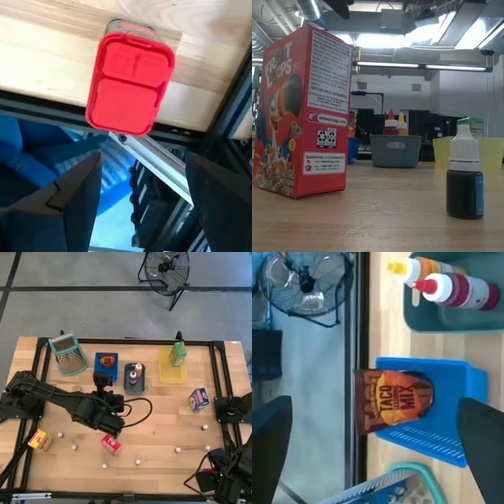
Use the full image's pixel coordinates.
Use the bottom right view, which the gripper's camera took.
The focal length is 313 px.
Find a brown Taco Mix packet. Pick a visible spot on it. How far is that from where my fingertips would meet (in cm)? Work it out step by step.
Where the fingertips would meet: pixel (373, 410), depth ≈ 11.0 cm
Brown Taco Mix packet: pixel (394, 400), depth ≈ 40.1 cm
Forward = object depth − fingertip depth = 40.1 − 11.0 = 29.1 cm
Right of the fingertips ≈ 5.5 cm
Down from the fingertips ≈ 3.8 cm
Straight-line distance = √(forward² + right² + down²) = √(29.1² + 5.5² + 3.8²) = 29.9 cm
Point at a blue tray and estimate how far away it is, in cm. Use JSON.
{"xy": [438, 411], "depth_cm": 42.3}
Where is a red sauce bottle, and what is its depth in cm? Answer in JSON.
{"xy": [462, 289], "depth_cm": 31.2}
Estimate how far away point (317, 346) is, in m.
2.43
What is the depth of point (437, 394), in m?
0.42
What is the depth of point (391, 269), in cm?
33.3
